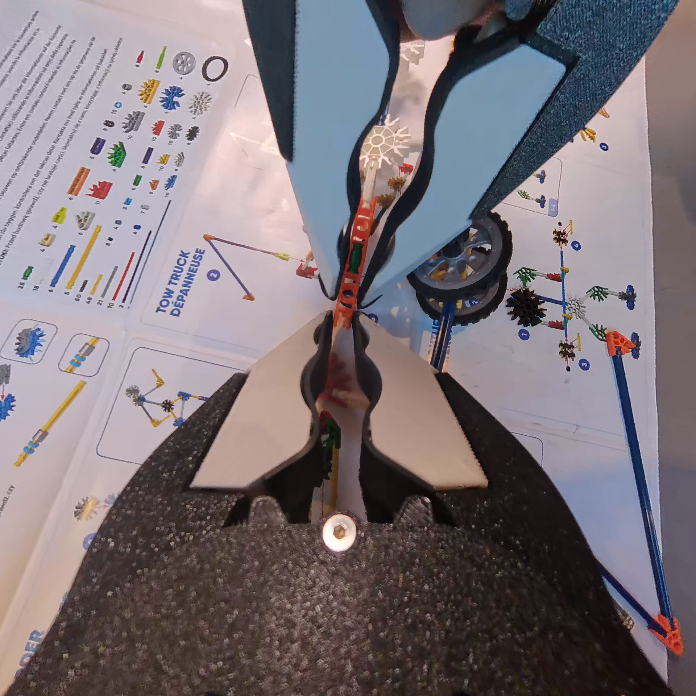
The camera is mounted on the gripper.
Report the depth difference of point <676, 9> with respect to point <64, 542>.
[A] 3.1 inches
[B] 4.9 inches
B

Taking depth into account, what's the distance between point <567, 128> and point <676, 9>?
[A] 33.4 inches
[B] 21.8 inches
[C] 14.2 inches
C

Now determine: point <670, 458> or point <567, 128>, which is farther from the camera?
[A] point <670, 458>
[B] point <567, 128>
A

